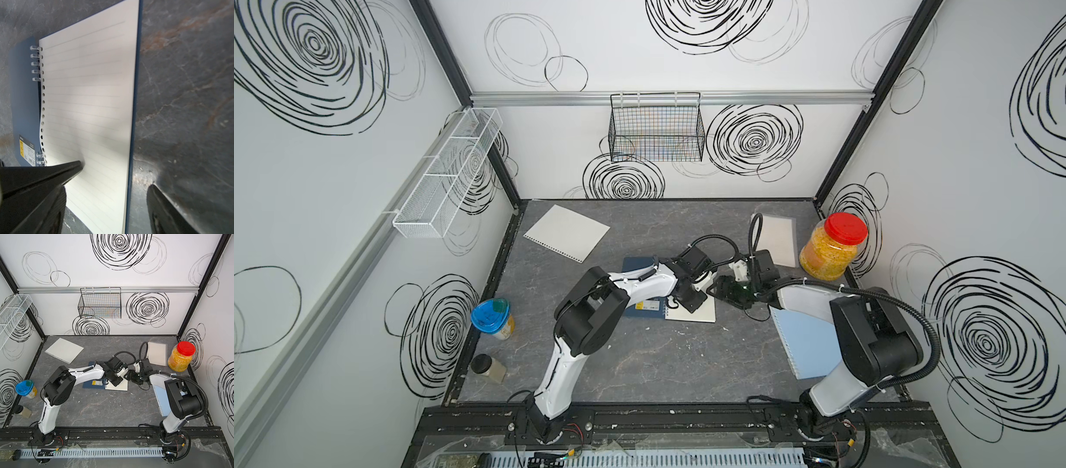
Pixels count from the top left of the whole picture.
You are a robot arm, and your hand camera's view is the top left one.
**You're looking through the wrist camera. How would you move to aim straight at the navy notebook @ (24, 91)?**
Move 15 centimeters left and 2 centimeters up to align with the navy notebook @ (24, 91).

